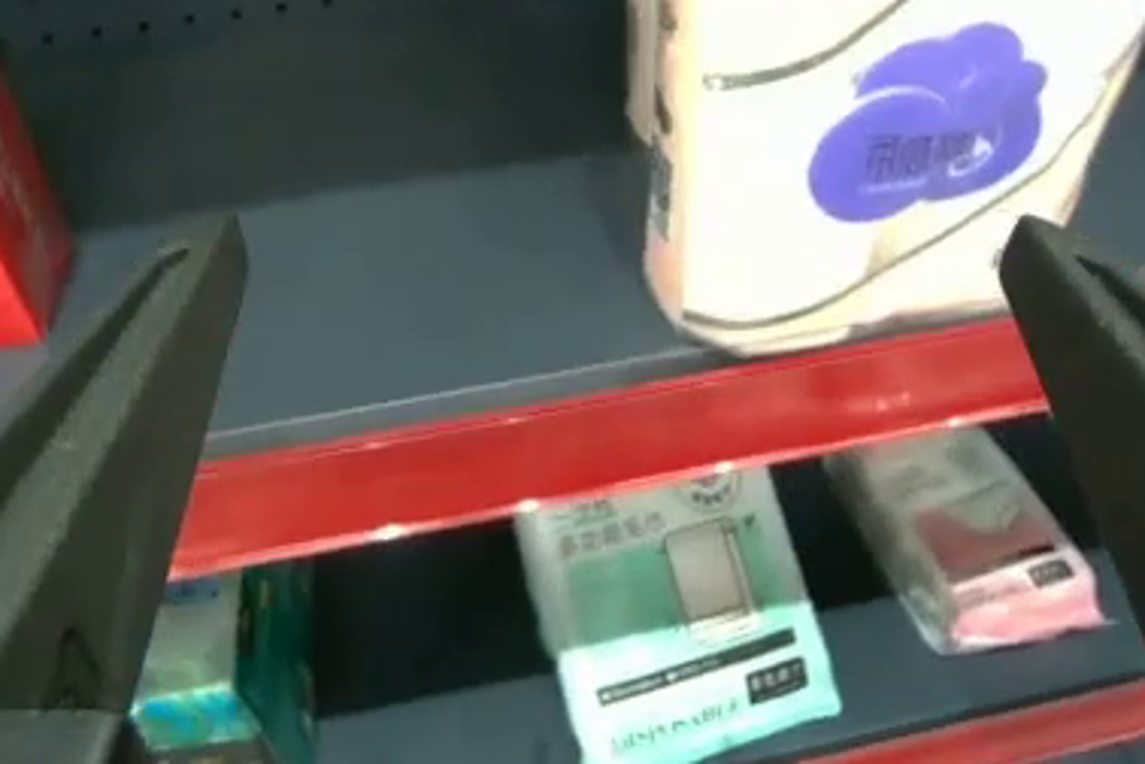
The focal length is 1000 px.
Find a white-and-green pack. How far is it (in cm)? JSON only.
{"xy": [673, 610], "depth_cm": 63.8}
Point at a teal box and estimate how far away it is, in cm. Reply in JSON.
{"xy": [225, 698], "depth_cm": 49.3}
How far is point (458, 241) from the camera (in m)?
0.41
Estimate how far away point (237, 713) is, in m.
0.50
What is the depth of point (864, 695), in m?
0.67
